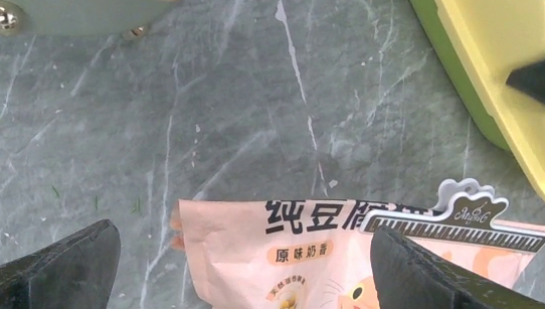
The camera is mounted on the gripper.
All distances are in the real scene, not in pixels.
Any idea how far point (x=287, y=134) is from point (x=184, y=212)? ~0.168 m
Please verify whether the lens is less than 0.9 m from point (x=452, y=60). yes
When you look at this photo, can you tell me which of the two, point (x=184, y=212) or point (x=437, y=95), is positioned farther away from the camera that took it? It would be point (x=437, y=95).
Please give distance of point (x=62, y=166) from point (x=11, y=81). Roughly 0.077 m.
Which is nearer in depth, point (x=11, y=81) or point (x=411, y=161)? Point (x=11, y=81).
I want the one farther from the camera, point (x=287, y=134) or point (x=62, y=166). Point (x=287, y=134).
